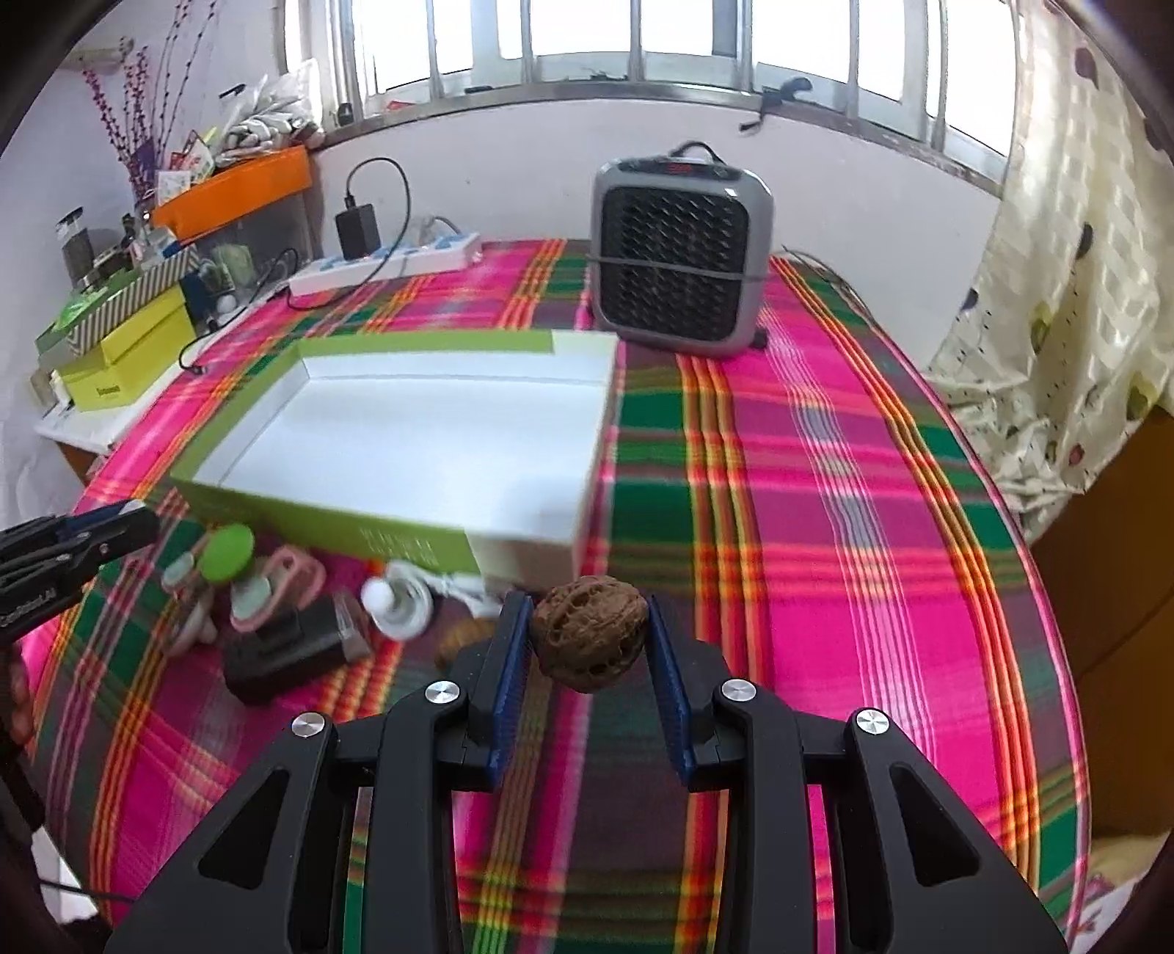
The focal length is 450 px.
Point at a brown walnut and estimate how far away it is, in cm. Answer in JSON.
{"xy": [588, 641], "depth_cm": 9.8}
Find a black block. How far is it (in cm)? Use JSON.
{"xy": [295, 648], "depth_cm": 13.5}
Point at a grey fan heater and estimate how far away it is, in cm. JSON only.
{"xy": [678, 255], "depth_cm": 24.2}
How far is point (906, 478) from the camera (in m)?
0.211
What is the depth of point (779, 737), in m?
0.062
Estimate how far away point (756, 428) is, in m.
0.240
